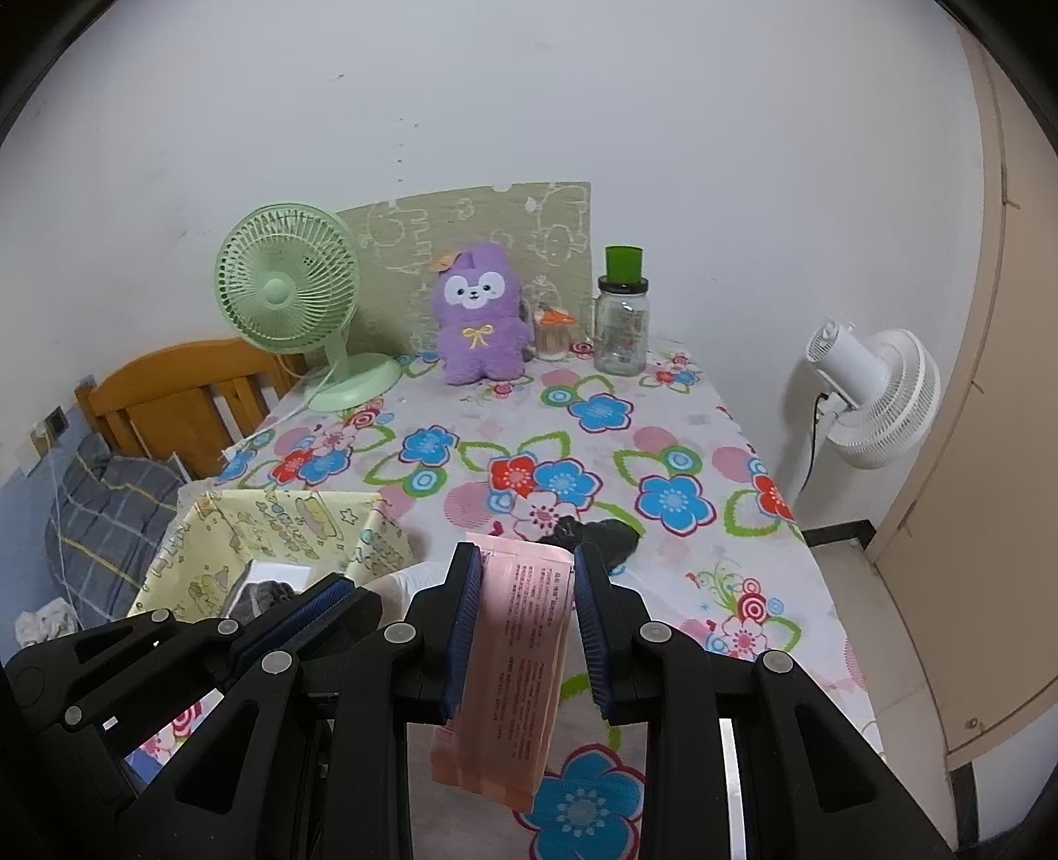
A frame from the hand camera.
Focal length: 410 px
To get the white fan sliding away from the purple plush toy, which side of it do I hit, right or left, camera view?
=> Left
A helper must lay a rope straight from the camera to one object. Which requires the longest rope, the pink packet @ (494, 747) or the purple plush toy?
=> The purple plush toy
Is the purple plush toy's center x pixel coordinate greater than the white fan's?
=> No
